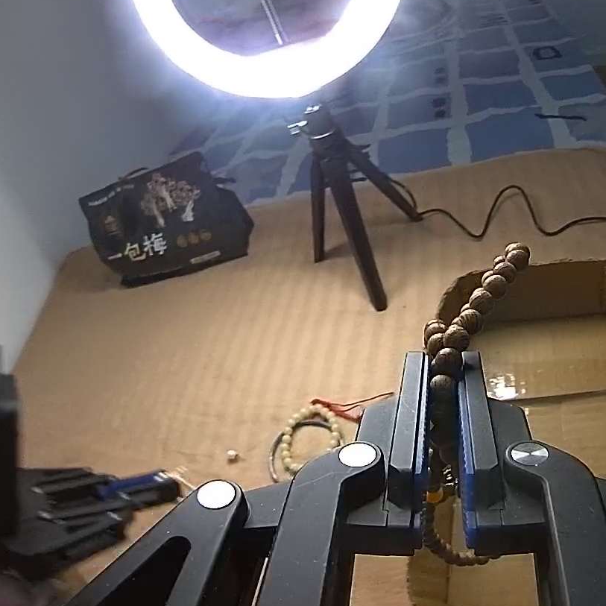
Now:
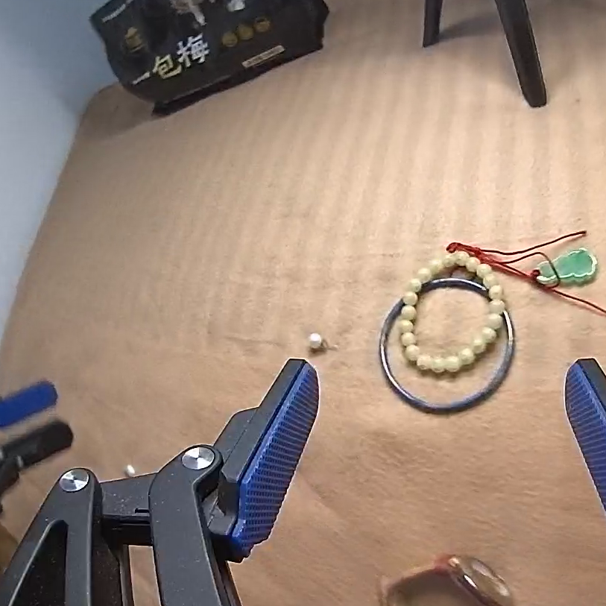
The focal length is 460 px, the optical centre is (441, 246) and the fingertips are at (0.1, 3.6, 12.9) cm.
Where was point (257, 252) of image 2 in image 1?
[197, 399]
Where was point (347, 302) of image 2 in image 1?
[252, 433]
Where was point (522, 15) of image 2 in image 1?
[368, 251]
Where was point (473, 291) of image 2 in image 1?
[324, 427]
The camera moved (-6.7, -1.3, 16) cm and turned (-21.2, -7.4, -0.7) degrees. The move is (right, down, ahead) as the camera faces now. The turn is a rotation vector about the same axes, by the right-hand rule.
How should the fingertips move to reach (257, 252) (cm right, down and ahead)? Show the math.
Match in image 1: (197, 399)
Lens distortion: too large to triangulate
Estimated depth ≈ 30.0 cm
Right of the camera ≈ -12.7 cm
Down from the camera ≈ 0.4 cm
From the fingertips = (right, down, depth) - fingertips = (-12.7, 0.4, 30.0) - (0.1, 3.6, 12.9) = (-12.8, -3.2, 17.1) cm
Would the fingertips close on that exact spot? no
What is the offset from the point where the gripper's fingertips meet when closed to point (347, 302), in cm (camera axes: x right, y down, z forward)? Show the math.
Match in image 1: (252, 433)
Lens distortion: too large to triangulate
Estimated depth ≈ 25.9 cm
Right of the camera = (x - centre x) * depth / focal length = (347 - 441) * 25.9 / 460 = -5.3 cm
Down from the camera = (y - centre y) * depth / focal length = (302 - 246) * 25.9 / 460 = 3.2 cm
From the fingertips = (right, down, depth) - fingertips = (-5.3, 3.2, 25.9) - (0.1, 3.6, 12.9) = (-5.4, -0.4, 13.0) cm
Would the fingertips close on that exact spot? no
